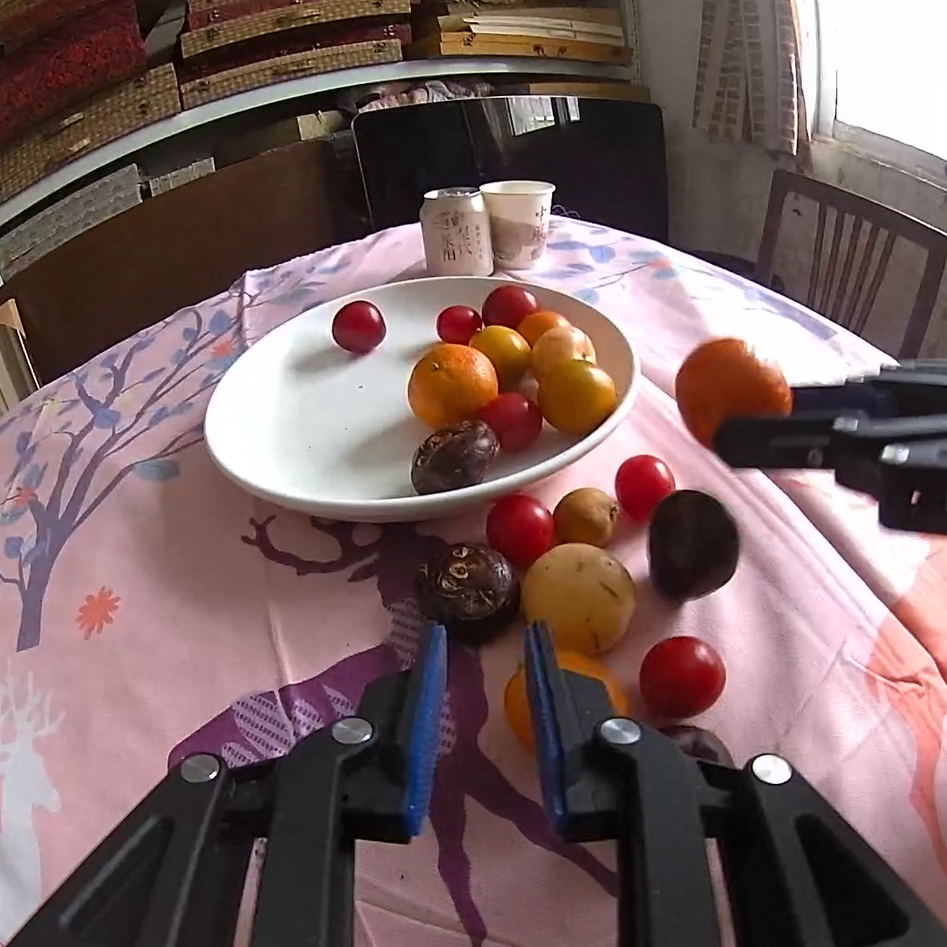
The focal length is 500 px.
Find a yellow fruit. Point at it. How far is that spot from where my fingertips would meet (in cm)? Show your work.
Where the fingertips would meet: at (482, 645), depth ~ 13.1 cm
Yellow fruit: at (577, 597), depth ~ 16.9 cm
Ahead = object depth - fingertip depth = 16.9 - 13.1 = 3.8 cm
Right of the fingertips ~ 3.3 cm
Down from the fingertips ~ -0.6 cm
Straight-line distance = sqrt(ahead**2 + right**2 + down**2) = sqrt(3.8**2 + 3.3**2 + (-0.6)**2) = 5.1 cm
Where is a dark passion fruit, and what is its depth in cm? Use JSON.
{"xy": [467, 581], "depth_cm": 18.6}
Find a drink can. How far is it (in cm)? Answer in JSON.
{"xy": [456, 230], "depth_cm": 39.8}
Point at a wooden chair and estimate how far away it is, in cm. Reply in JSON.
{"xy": [852, 257], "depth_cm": 60.7}
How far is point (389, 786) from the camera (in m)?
0.066
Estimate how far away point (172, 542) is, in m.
0.236
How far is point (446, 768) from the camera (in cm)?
15.8
